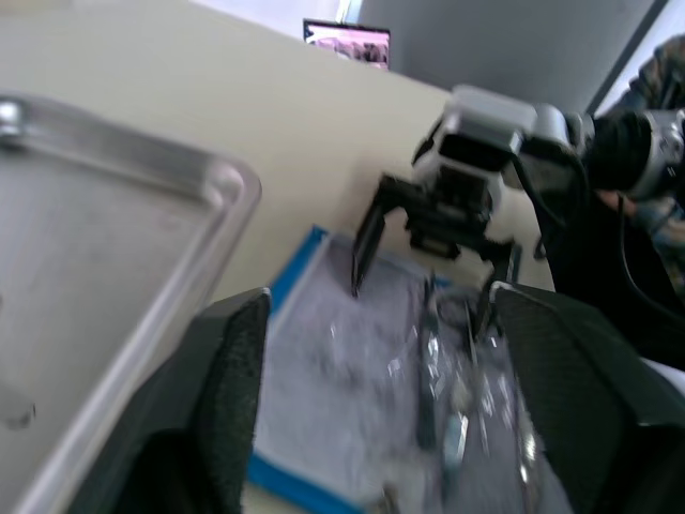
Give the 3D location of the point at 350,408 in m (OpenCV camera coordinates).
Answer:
(0.003, 0.070, 0.194)

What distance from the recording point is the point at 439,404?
0.207m

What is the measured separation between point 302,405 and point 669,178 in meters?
0.304

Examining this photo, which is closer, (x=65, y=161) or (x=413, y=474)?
(x=413, y=474)

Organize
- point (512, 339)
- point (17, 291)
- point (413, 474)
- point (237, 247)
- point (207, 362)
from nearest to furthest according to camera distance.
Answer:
point (207, 362) < point (512, 339) < point (413, 474) < point (17, 291) < point (237, 247)

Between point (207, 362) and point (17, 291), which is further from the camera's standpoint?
point (17, 291)

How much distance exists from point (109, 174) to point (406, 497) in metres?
0.274

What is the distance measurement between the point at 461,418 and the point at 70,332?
0.623 feet

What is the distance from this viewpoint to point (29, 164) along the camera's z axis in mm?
283

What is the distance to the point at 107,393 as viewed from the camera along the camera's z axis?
172 millimetres

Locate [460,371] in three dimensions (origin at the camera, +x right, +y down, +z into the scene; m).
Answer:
(0.063, 0.062, 0.226)

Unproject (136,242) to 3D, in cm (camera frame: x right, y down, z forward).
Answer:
(-12.3, -0.8, 24.9)

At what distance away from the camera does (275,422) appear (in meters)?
0.181

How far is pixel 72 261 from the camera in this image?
0.228m

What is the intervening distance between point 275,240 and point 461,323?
12.9 cm

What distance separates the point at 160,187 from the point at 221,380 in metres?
0.262

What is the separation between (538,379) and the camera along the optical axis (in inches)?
3.14

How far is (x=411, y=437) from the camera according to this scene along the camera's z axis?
0.624 ft

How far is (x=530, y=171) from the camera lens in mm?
246

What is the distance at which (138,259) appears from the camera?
23.9cm

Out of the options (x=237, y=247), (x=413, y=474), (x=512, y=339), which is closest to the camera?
(x=512, y=339)

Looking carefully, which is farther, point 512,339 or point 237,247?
point 237,247

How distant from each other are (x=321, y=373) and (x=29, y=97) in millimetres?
275
